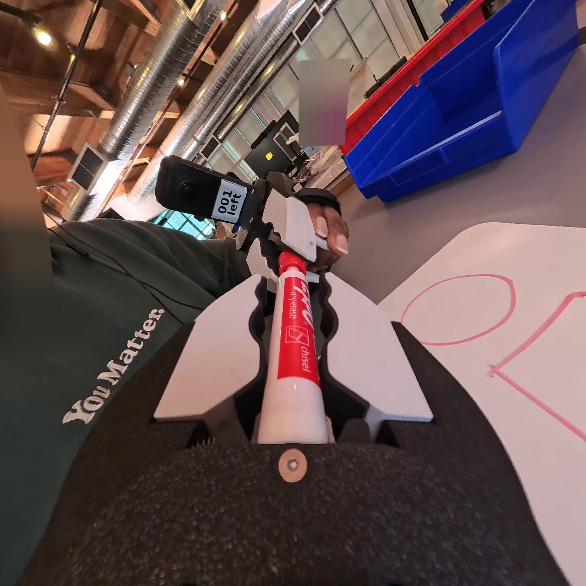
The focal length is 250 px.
The spot at (70, 59) is how far from the camera?
9.2 ft.
Compare the spot at (35, 13) with the white rounded-corner board at (525, 439): which one is closer to the camera?
The white rounded-corner board at (525, 439).
Identify whichever of the spot at (120, 344) and the spot at (167, 54) lies farther from the camera.
The spot at (167, 54).
the depth at the spot at (451, 5)?
8.2 ft.
Can you tell how far the spot at (236, 79) is from the camera?
16.2 ft.
What's the distance from my viewpoint to the spot at (162, 26)?
8.8 ft.
